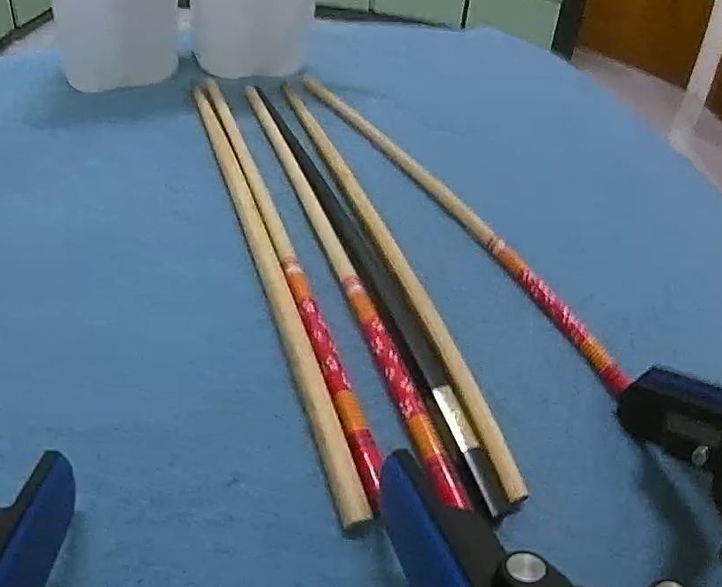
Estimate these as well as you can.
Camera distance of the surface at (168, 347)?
153 millimeters

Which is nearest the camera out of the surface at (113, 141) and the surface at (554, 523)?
the surface at (554, 523)

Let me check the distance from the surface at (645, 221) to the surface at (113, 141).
268 millimeters

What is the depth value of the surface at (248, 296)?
173 millimeters

